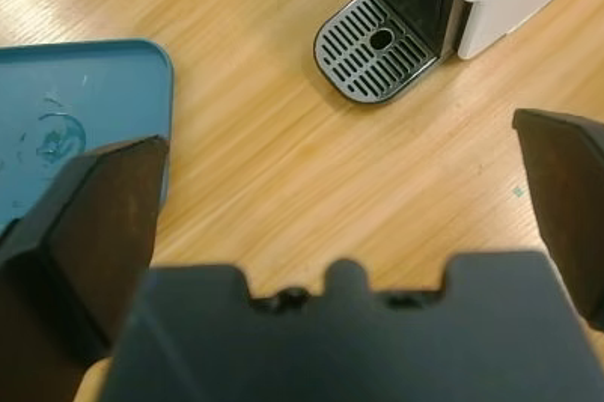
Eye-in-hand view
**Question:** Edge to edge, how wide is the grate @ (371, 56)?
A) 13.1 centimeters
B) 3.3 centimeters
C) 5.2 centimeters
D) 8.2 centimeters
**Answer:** D

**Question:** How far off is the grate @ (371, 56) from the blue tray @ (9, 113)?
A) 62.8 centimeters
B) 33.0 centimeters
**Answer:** B

